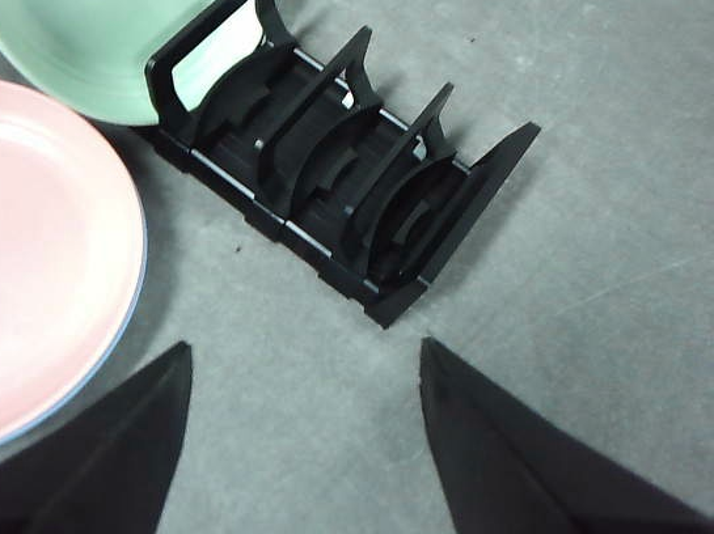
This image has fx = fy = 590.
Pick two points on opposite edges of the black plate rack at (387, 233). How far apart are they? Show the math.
Physical size ≈ 18.0 cm
Opposite edges: (184, 29), (467, 231)
Size in pixels = √((467 − 184)² + (231 − 29)²) = 348 px
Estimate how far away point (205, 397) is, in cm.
31.5
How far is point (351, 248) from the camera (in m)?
0.32
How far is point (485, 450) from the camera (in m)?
0.09
